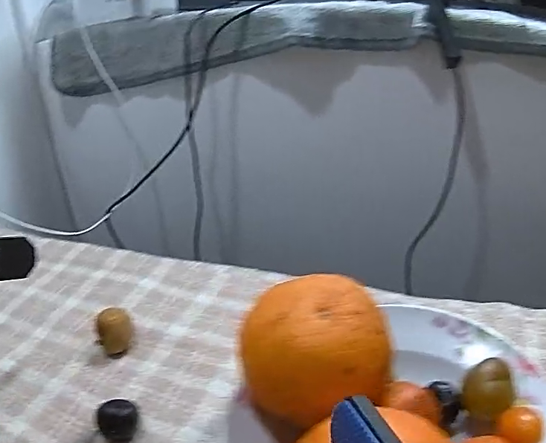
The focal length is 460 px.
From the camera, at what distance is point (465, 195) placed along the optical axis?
0.440 m

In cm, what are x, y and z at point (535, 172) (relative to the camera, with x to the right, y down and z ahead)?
(26.6, -5.4, 40.2)

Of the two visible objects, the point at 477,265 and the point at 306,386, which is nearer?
the point at 306,386

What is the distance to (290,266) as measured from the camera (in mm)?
547

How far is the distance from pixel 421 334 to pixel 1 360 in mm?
282

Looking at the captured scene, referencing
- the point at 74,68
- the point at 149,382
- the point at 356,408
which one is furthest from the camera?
the point at 74,68

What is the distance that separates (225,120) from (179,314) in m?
0.244

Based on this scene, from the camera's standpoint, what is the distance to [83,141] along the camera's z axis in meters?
0.554

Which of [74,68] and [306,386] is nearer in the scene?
[306,386]

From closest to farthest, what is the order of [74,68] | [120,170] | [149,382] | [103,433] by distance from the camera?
1. [103,433]
2. [149,382]
3. [74,68]
4. [120,170]

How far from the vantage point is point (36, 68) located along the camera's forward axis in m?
0.512

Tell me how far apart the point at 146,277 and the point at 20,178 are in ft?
0.982

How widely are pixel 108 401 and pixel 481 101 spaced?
396 millimetres

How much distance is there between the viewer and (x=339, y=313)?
19.6 centimetres

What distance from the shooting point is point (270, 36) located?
414mm

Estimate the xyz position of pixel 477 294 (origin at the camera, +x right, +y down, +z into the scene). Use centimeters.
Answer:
(23.6, 7.4, 48.1)

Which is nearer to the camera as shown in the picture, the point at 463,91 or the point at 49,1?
the point at 463,91

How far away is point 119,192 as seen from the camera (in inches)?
22.80

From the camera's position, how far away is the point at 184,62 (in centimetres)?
45.7

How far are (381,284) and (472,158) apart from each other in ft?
0.588

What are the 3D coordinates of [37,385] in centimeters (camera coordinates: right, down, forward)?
(-14.9, 10.6, 25.4)

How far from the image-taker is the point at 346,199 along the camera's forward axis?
19.10 inches

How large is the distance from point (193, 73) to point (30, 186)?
272 mm
